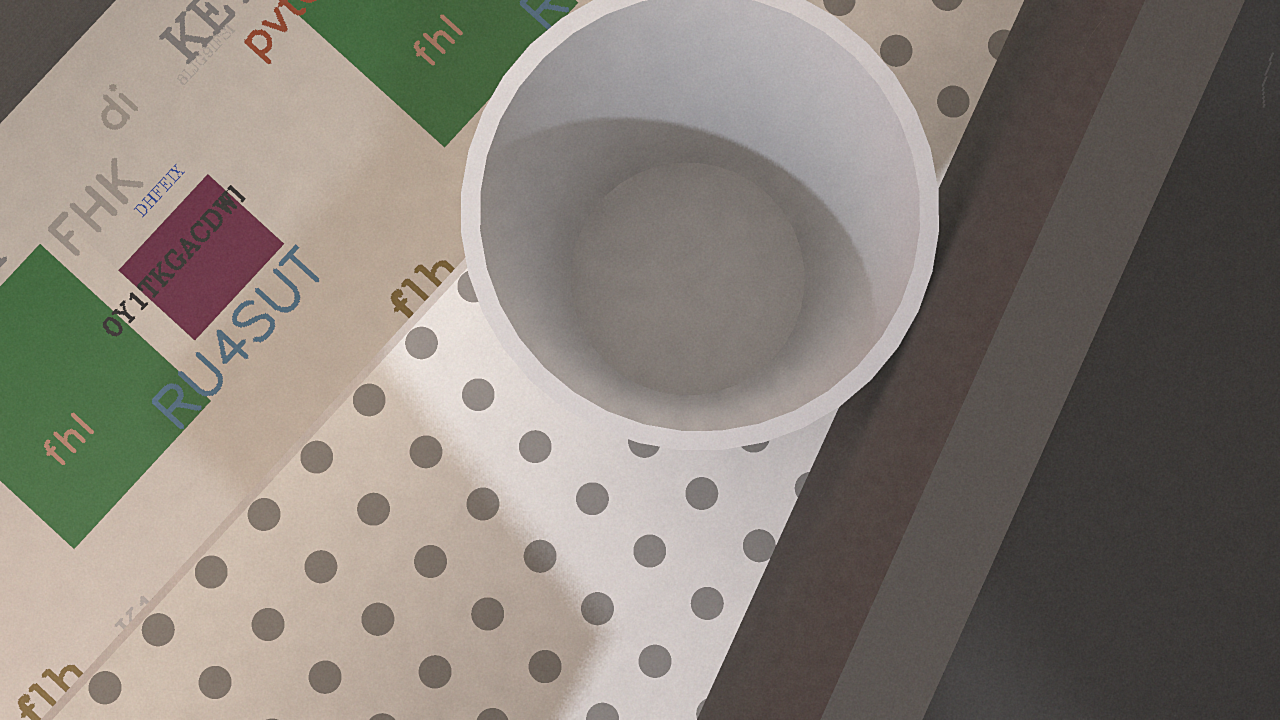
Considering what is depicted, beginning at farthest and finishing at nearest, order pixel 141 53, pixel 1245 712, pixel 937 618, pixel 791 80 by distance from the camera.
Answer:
pixel 141 53 → pixel 1245 712 → pixel 791 80 → pixel 937 618

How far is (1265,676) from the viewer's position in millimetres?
467

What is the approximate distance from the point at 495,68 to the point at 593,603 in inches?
26.72

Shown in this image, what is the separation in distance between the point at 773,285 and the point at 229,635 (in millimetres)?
128

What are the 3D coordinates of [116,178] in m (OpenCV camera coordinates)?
(-0.247, -0.086, 1.118)

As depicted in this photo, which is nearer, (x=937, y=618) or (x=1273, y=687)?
(x=937, y=618)

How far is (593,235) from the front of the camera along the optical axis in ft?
1.55

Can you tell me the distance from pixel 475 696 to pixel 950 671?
0.09m

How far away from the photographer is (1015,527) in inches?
18.47

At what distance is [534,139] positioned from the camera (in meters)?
0.40

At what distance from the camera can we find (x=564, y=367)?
39.5cm

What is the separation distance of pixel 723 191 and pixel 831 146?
59 millimetres

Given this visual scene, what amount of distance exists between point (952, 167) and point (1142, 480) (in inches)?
2.87

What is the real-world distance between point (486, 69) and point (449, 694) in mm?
683

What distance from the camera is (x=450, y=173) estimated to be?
3.667 feet

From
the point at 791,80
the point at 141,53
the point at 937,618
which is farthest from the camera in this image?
the point at 141,53

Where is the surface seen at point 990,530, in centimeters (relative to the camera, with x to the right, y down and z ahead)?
(3.7, 1.8, 25.3)

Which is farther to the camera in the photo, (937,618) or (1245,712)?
(1245,712)

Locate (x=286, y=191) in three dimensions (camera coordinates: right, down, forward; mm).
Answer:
(-167, -79, 1117)

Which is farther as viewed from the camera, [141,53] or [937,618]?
[141,53]

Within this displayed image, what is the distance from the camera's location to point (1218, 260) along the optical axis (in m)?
0.47

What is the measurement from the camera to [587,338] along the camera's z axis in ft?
1.54

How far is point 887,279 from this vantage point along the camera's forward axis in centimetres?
38.9
